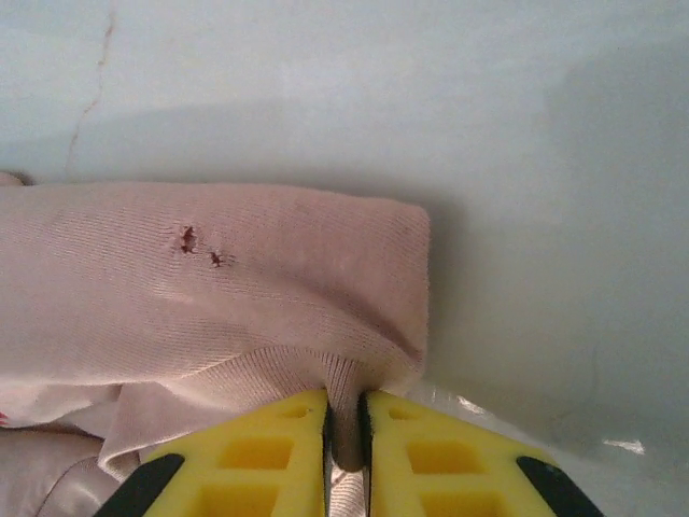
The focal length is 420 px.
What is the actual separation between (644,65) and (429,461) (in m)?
0.071

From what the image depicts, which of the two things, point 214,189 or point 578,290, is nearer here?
point 578,290

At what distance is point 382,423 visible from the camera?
74mm

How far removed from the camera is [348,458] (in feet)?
0.284

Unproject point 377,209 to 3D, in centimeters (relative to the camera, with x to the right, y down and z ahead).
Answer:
(0.7, -1.0, 8.6)

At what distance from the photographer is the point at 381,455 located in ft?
0.212

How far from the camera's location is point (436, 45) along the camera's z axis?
7.9 cm

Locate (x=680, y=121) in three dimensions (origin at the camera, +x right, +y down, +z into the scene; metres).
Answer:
(0.051, -0.021, 0.064)

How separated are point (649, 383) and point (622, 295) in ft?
0.056

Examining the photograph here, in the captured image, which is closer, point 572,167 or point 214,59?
point 572,167

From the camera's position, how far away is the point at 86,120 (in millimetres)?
141

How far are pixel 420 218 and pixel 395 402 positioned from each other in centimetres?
3.6

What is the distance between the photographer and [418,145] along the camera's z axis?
0.085m

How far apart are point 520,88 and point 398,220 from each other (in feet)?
0.104

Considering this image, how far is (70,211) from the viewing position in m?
0.109

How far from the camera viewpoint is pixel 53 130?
6.02 inches

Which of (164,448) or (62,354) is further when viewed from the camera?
(62,354)
